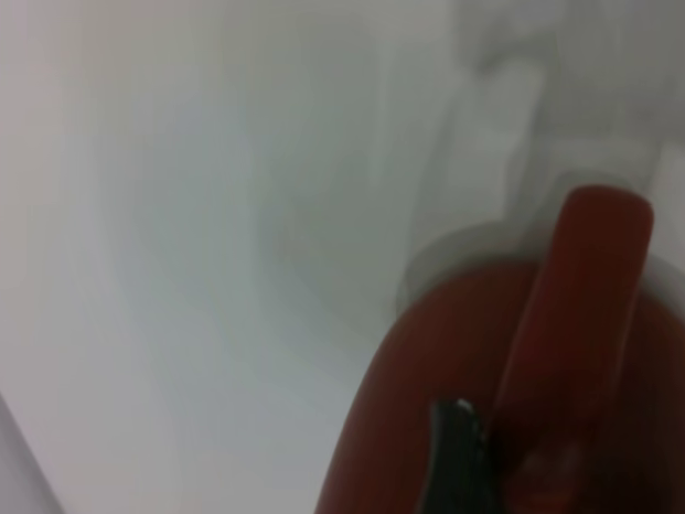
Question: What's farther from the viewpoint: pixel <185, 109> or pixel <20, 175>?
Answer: Of pixel <185, 109> and pixel <20, 175>, the camera is farther from pixel <20, 175>.

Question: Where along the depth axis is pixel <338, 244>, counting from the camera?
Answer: In camera coordinates, pixel <338, 244> has a depth of 174 millimeters.

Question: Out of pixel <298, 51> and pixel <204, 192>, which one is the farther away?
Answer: Between pixel <204, 192> and pixel <298, 51>, the one that lies farther from the camera is pixel <204, 192>.

